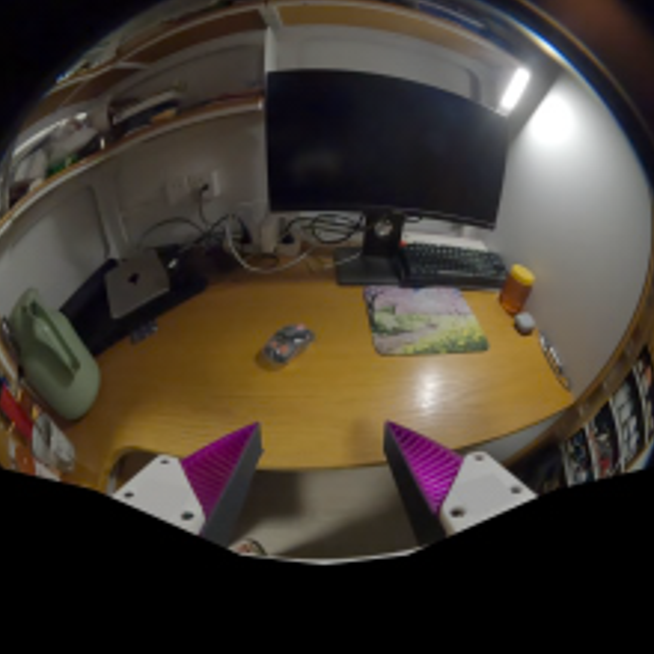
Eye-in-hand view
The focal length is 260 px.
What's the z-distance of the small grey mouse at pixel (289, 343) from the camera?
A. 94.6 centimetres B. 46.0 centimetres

B

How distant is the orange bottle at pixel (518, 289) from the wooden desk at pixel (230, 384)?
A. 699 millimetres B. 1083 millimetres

A

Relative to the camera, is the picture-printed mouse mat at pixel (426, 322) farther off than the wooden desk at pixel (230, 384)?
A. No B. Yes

B

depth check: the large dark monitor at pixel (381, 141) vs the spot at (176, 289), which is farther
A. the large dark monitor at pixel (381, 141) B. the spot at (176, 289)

B

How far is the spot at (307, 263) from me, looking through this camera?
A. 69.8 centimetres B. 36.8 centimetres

A

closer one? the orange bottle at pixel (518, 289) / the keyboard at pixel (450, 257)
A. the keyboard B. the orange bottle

B

